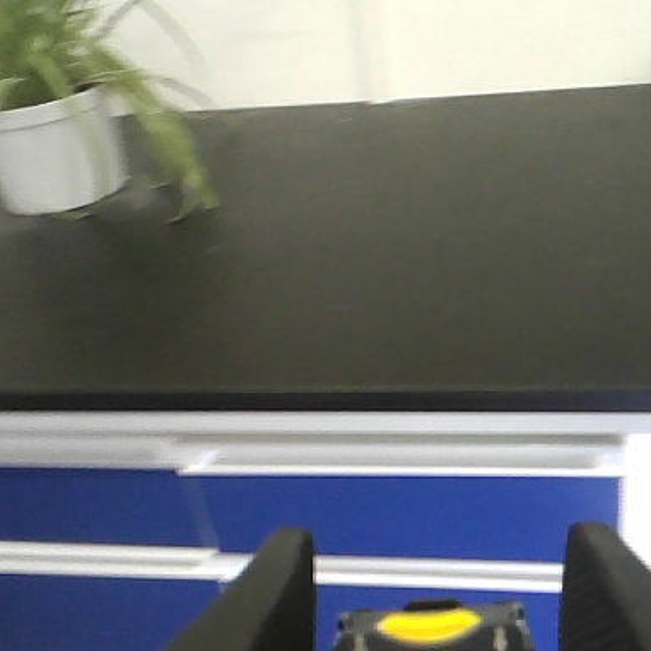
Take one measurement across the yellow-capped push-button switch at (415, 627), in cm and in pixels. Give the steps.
Real size ≈ 1.4 cm
Endpoints: (380, 630), (479, 624)
Size in pixels = sqrt((479 - 380)^2 + (630 - 624)^2) = 99 px
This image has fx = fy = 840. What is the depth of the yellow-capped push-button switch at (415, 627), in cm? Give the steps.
Depth = focal length * real size / size in pixels = 840 * 1.4 / 99 = 11.9 cm
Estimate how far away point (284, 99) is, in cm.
131.8
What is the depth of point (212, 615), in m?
0.09
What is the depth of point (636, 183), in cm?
93.4
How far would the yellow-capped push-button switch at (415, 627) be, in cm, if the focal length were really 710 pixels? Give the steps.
Depth = focal length * real size / size in pixels = 710 * 1.4 / 99 = 10.0 cm
